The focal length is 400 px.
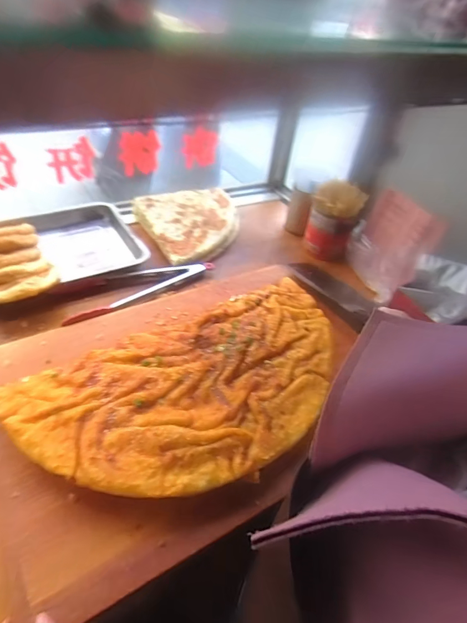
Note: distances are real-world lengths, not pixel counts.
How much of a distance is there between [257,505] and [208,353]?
0.21 m

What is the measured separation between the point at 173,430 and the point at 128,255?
44.0 cm

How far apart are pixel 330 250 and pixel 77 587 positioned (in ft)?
2.65

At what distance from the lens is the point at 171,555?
16.86 inches

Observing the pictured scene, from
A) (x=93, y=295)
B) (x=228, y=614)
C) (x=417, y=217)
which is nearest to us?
(x=228, y=614)

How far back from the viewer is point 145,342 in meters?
0.58

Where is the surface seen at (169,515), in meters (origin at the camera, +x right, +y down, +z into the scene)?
(-0.075, 0.240, 0.473)

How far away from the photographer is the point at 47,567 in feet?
1.34

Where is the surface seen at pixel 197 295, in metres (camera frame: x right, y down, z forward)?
(-0.067, -0.029, 0.742)

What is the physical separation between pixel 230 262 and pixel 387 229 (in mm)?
347

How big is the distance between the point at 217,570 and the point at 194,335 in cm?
36.4

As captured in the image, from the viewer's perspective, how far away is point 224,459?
0.48m

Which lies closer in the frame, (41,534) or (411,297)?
(41,534)

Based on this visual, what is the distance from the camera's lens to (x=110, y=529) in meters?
0.44

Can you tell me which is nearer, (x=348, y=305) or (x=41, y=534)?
(x=41, y=534)

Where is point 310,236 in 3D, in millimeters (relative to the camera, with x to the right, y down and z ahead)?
(182, -176, 944)

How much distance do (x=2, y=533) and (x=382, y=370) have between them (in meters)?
0.45

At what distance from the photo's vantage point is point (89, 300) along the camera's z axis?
724 millimetres

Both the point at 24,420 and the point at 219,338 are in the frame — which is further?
the point at 219,338

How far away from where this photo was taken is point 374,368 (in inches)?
8.44

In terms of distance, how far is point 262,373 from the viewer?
0.58 meters

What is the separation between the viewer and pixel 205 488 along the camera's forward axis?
45.3 centimetres

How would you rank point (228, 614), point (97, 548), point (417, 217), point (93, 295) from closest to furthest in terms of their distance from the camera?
point (97, 548) → point (228, 614) → point (93, 295) → point (417, 217)
